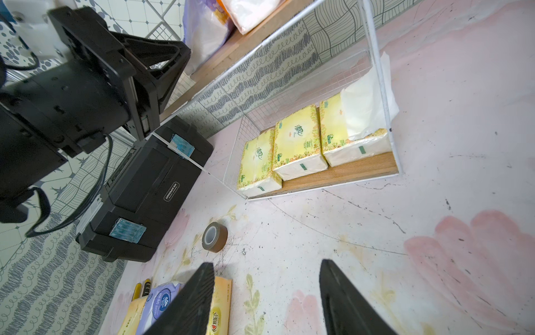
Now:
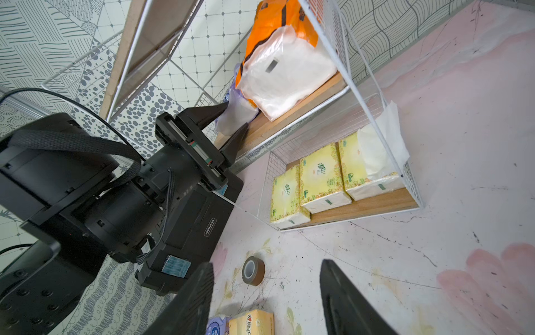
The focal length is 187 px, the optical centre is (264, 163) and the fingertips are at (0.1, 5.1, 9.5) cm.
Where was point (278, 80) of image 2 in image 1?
out of view
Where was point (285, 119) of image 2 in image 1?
[262, 28]
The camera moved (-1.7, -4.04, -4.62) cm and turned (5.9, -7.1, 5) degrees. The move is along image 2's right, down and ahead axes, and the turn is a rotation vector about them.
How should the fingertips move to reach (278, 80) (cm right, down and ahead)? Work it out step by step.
Same point in image 1: out of view, so can't triangulate
Estimated depth ≈ 17.8 cm
Right of the camera ≈ 1.3 cm
Down from the camera ≈ -7.4 cm
From the fingertips = (right, down, depth) - fingertips = (1.3, -7.4, 17.8) - (0.1, 5.1, 9.5) = (1.2, -12.5, 8.3) cm
If I closed now, would that point be between the fingertips? no
